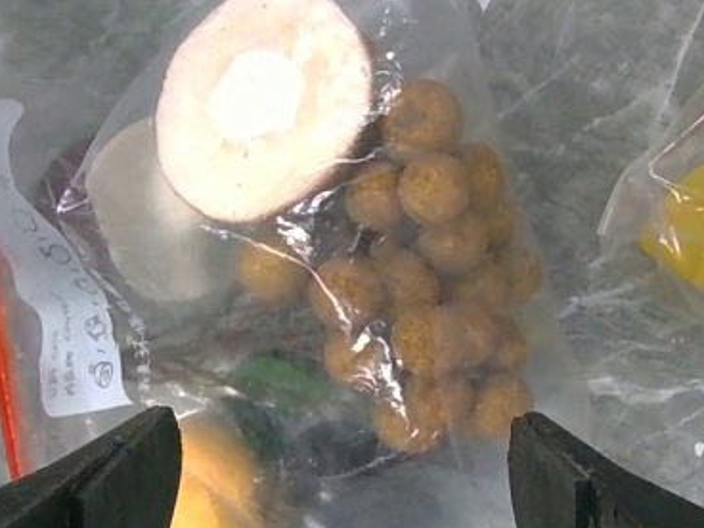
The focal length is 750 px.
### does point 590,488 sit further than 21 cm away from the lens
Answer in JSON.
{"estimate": false}

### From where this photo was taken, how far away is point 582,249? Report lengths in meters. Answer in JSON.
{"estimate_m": 0.295}

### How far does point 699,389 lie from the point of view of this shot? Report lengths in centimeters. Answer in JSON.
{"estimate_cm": 28.3}

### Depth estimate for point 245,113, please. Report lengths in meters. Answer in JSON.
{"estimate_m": 0.240}

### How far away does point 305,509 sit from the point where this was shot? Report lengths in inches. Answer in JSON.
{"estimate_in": 10.5}

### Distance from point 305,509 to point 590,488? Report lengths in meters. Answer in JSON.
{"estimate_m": 0.187}

